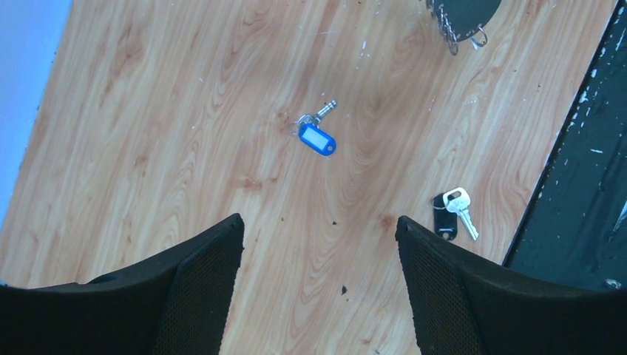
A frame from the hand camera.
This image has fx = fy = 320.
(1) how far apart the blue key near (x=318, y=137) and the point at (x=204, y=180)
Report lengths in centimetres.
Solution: approximately 16.4 centimetres
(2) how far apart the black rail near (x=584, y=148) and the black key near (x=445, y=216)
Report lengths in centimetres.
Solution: approximately 13.6 centimetres
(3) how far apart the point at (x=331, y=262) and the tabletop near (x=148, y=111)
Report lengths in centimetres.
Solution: approximately 33.3 centimetres
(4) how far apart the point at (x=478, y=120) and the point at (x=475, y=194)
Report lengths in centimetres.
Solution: approximately 7.3 centimetres
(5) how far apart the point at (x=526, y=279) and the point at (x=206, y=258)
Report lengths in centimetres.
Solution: approximately 8.9 centimetres
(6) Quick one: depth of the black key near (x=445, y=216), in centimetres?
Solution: approximately 31.9 centimetres
